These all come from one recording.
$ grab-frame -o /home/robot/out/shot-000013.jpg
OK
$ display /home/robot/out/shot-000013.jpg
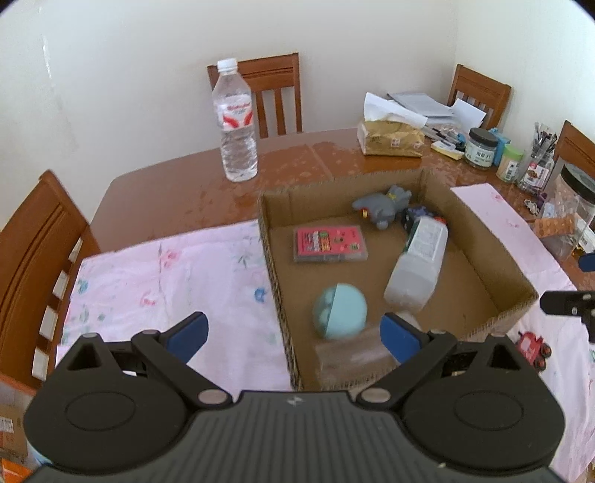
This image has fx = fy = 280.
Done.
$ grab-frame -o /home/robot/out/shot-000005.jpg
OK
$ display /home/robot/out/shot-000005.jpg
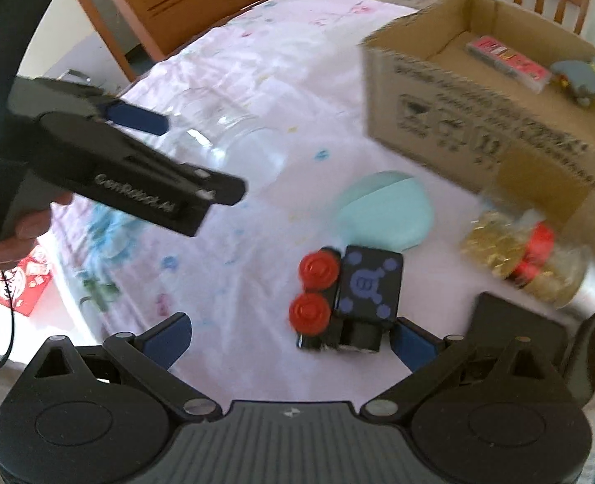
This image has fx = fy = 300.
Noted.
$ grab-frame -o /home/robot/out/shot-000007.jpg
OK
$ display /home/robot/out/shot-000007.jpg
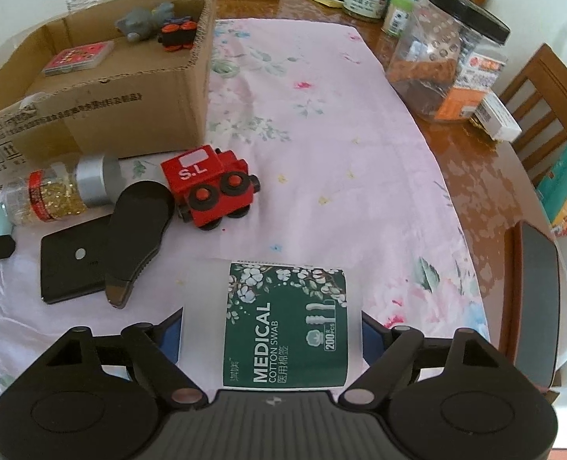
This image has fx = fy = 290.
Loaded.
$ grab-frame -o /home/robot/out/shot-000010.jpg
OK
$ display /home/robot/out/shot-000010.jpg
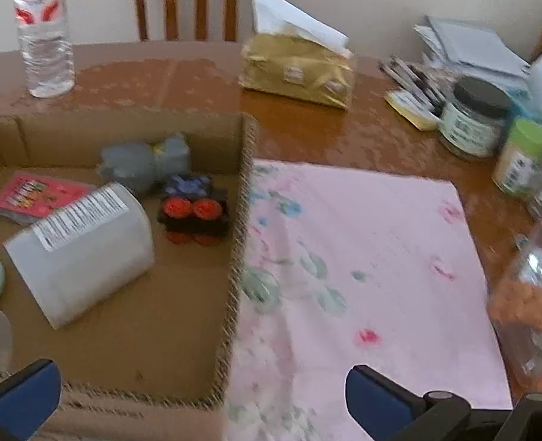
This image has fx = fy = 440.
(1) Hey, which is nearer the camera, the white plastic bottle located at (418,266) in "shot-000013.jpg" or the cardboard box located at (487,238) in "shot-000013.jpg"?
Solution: the white plastic bottle
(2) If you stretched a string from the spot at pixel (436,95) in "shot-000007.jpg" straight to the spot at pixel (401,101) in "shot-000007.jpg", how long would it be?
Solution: 42 mm
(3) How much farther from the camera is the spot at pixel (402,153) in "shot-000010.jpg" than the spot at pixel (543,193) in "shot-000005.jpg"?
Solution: 335 mm
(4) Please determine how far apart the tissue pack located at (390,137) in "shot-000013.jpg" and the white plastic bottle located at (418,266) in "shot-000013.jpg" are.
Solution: 367 mm
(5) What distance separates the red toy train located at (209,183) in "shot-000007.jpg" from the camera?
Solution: 172 mm
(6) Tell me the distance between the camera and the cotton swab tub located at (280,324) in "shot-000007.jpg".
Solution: 111 mm
